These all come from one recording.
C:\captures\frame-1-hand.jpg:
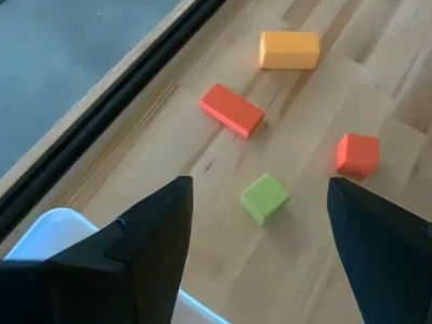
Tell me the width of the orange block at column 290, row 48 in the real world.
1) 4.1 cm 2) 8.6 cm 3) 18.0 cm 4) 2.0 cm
1
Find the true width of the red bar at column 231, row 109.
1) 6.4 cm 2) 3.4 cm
2
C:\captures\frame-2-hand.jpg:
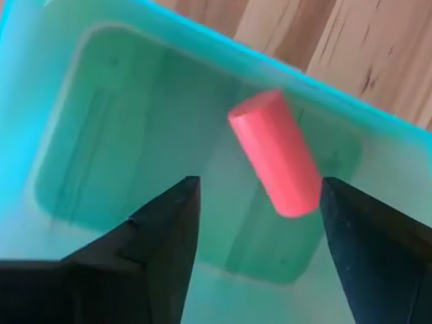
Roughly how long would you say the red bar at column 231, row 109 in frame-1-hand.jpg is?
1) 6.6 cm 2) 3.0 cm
1
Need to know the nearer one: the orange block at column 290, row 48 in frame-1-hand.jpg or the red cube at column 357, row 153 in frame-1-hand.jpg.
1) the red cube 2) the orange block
1
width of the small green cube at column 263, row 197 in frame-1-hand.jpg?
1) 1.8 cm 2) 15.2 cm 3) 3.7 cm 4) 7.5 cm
3
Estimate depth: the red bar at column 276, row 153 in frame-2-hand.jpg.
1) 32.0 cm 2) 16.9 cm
2
